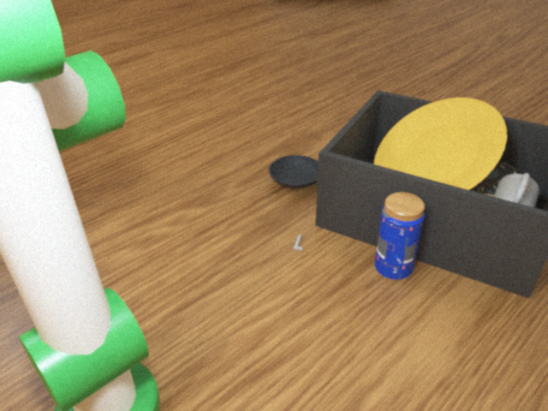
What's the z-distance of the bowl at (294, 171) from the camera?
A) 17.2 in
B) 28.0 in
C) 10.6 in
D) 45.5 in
D) 45.5 in
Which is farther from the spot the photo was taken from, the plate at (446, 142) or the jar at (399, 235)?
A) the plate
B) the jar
A) the plate
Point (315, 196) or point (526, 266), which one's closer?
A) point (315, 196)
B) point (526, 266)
B) point (526, 266)
